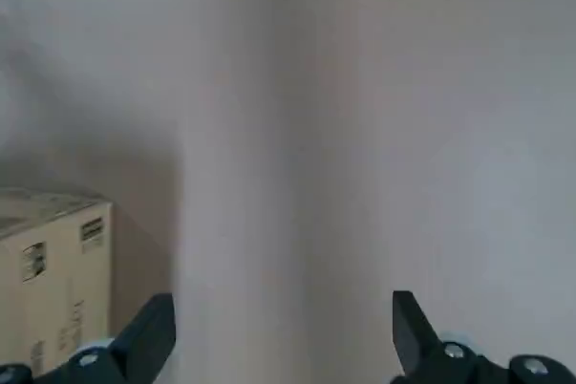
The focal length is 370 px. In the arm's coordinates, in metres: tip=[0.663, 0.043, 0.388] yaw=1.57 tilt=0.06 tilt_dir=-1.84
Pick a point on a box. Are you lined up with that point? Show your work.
Box: at (53, 234)
Spot straight below the gripper: (316, 175)
Gap right in the image ≈ -0.317 m
Gap up in the image ≈ -0.057 m
Image right, in the arm's axes = (cos(yaw), sin(yaw)) = (cos(1.57), sin(1.57)) = (0.001, 1.000)
Image up, in the arm's axes = (-sin(yaw), cos(yaw)) = (-1.000, 0.001)
Move = gap right · image right + gap up · image up = -0.317 · (0.001, 1.000) + (-0.057) · (-1.000, 0.001) = (0.057, -0.317) m
Target = tip + move = (0.663, 0.043) + (0.057, -0.317) = (0.720, -0.274) m
Length of the move = √(0.057² + (-0.317)²) = 0.322 m
Lined up (within 0.02 m)? 0.322 ≥ 0.02, so no
